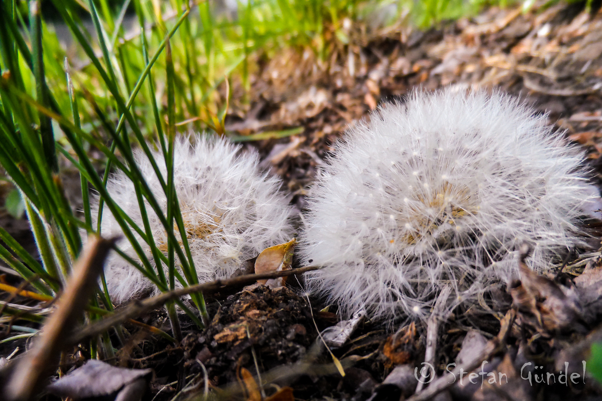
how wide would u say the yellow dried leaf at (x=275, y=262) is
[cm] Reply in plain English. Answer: Best guess: 0.6 centimeters.
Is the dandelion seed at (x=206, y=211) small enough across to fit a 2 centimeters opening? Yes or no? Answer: No
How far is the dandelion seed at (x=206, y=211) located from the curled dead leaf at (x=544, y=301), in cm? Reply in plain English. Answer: Roughly 6.2 centimeters.
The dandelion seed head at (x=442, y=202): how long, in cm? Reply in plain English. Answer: close to 5.1 centimeters
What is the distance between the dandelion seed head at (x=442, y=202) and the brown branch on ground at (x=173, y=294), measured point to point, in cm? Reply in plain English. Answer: 4.7 centimeters or so.
